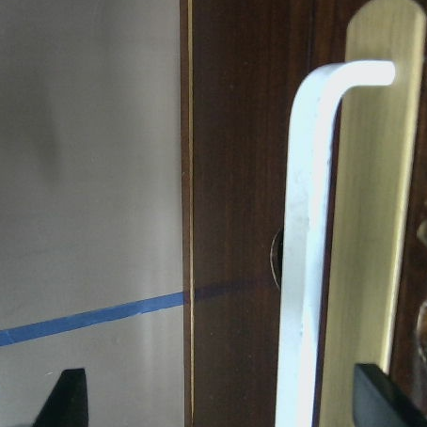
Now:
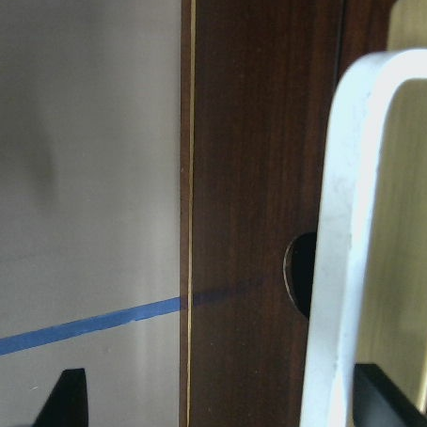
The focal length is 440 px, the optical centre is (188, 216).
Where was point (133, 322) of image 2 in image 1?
[139, 314]
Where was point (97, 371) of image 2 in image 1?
[106, 360]
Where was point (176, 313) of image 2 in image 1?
[180, 307]
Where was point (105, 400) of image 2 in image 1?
[114, 387]
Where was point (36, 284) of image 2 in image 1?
[50, 277]
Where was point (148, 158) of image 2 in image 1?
[151, 163]
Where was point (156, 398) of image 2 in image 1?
[162, 387]
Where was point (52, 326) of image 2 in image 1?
[65, 317]
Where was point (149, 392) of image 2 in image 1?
[155, 382]
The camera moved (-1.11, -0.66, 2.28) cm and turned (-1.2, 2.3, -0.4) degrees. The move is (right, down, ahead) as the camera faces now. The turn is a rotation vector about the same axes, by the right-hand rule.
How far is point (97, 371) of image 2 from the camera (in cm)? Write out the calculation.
In image 1: (106, 360)
Lens distortion: small
Without the rotation = (106, 360) rotated by (1.2, -2.3, 0.4) degrees = (87, 350)
Parallax in y = 350 - 371 = -21 px
Pixels from centre = 350 - 216 = 134 px
Depth = (focal length × move down - pixels from centre × move ahead) / parallax = (440 × (-0.66) - 134 × 2.28) / (-21) = (-290.4 - 305.52) / (-21) = -595.92 / (-21) = 28.4 cm
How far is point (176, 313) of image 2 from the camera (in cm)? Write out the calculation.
In image 1: (180, 307)
Lens distortion: small
Without the rotation = (180, 307) rotated by (1.2, -2.3, 0.4) degrees = (162, 297)
Parallax in y = 297 - 313 = -16 px
Pixels from centre = 297 - 216 = 81 px
Depth = (focal length × move down - pixels from centre × move ahead) / parallax = (440 × (-0.66) - 81 × 2.28) / (-16) = (-290.4 - 184.68) / (-16) = -475.08 / (-16) = 29.7 cm
